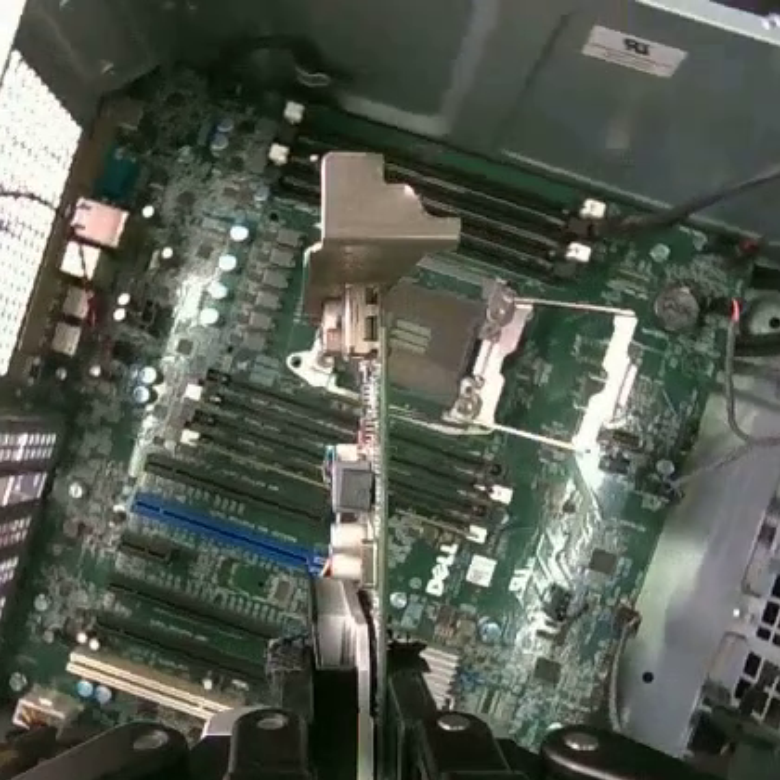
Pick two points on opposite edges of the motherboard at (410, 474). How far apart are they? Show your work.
Real span ~ 30.4 cm
Edge pixels: (39, 369), (654, 544)
Span in the image = sqrt((654 - 39)**2 + (544 - 369)**2) = 639 px
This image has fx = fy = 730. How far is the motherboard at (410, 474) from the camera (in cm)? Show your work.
Depth = focal length * real span / span in the image = 730 * 30.4 / 639 = 34.7 cm
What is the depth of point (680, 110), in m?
0.259
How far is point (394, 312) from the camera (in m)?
0.347
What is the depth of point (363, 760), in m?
0.132
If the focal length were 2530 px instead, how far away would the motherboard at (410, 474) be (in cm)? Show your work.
Depth = focal length * real span / span in the image = 2530 * 30.4 / 639 = 120.4 cm
